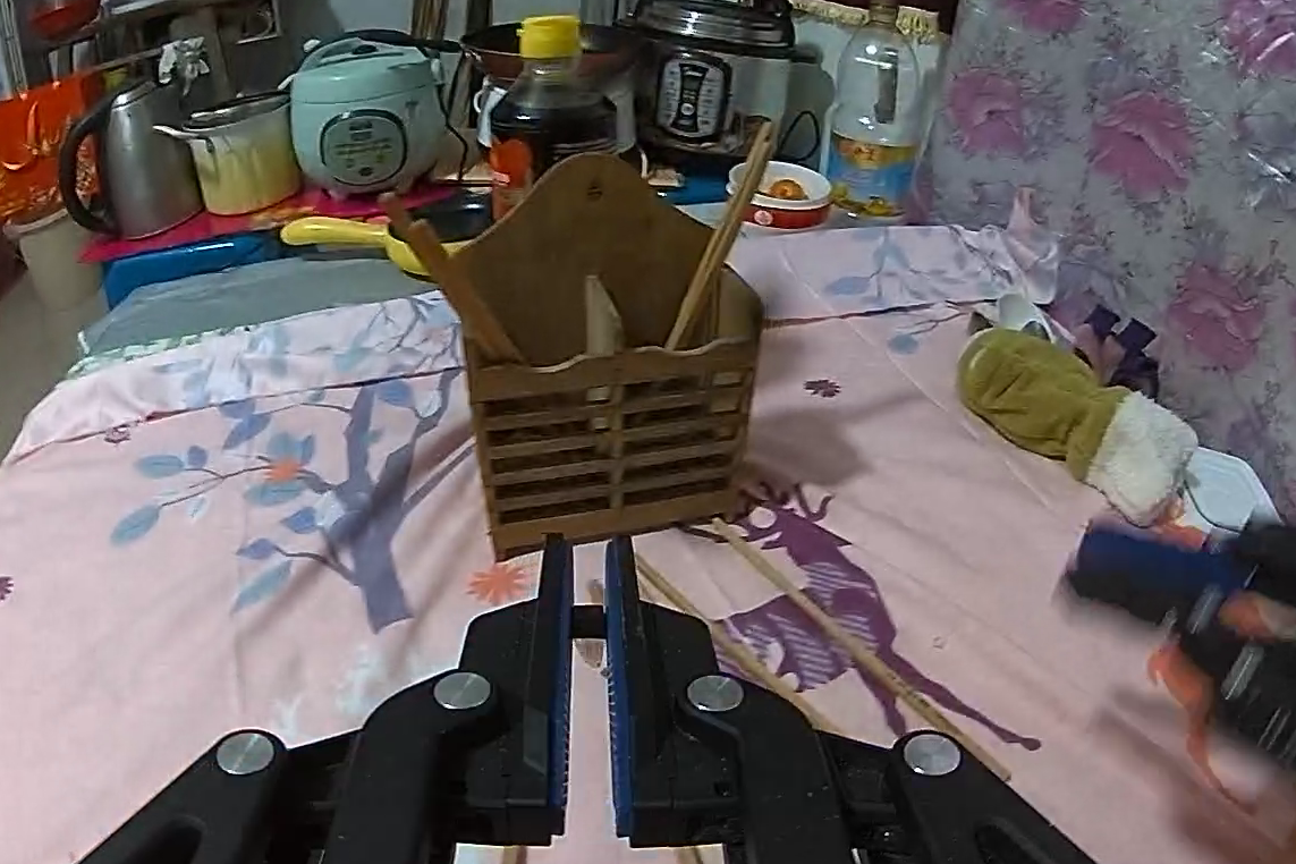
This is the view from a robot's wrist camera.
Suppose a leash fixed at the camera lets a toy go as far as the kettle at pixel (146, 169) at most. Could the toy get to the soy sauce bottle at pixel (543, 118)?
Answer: yes
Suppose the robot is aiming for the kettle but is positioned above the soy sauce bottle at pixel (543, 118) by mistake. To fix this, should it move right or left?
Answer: left
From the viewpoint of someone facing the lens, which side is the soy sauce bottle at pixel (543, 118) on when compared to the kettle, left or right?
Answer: left
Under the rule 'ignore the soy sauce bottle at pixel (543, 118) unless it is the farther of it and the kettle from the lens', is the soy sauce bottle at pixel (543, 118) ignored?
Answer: yes
